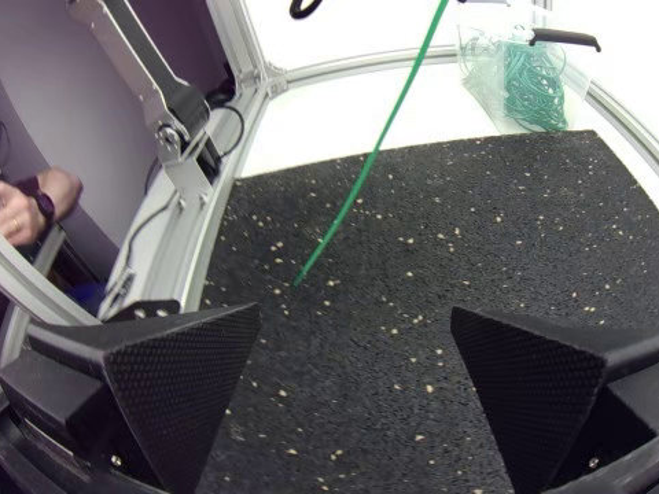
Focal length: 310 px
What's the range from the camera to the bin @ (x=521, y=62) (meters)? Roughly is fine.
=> Around 0.30 m.
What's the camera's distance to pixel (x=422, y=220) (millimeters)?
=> It's about 324 mm away.
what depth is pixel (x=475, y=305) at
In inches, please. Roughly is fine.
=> Its depth is about 10 in.
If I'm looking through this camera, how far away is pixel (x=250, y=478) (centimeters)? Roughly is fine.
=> It's 21 cm away.
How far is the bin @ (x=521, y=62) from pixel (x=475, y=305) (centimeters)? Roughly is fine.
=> Around 32 cm, point to point.
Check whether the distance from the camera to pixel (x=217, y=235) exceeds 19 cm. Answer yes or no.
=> Yes.
